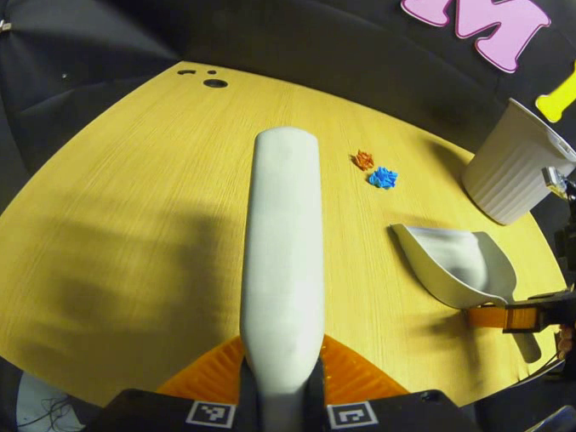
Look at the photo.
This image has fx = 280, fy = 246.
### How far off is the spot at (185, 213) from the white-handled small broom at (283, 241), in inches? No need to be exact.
Close to 8 inches.

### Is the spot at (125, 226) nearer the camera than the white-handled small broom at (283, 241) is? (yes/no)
no

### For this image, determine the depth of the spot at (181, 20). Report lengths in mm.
Around 426 millimeters.

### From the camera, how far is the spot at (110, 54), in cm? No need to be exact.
Approximately 42 centimeters.

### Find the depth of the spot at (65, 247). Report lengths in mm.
The spot at (65, 247) sits about 199 millimeters away.

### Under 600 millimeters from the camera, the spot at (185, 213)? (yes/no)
yes

